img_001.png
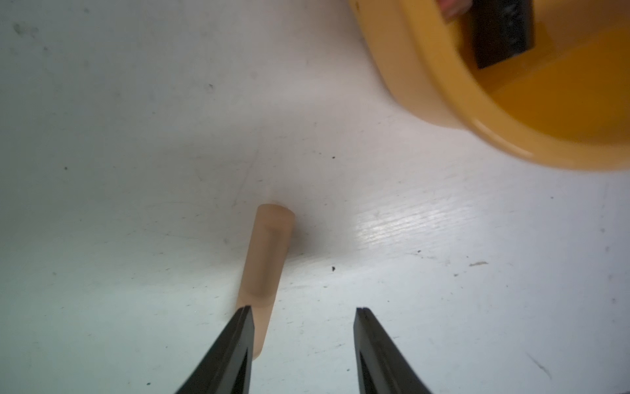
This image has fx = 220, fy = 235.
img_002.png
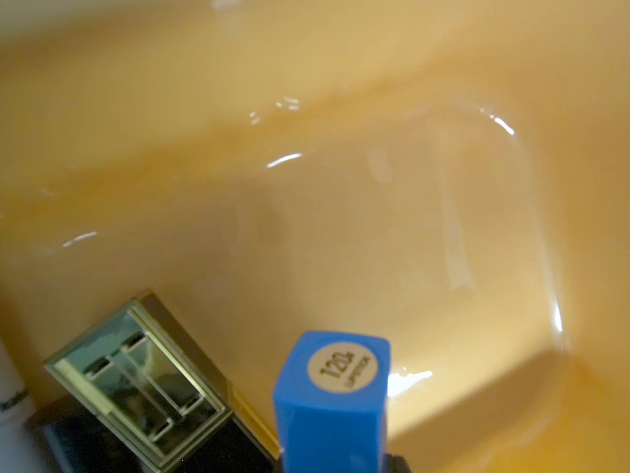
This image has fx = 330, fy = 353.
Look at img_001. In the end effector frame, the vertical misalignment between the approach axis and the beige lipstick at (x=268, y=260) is 0.2 cm up.
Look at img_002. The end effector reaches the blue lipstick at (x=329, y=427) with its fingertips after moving 0.5 cm to the left, 4.2 cm up and 2.2 cm back.
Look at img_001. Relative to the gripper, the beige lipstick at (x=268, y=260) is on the left.
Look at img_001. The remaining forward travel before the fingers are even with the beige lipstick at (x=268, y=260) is 3.2 cm.
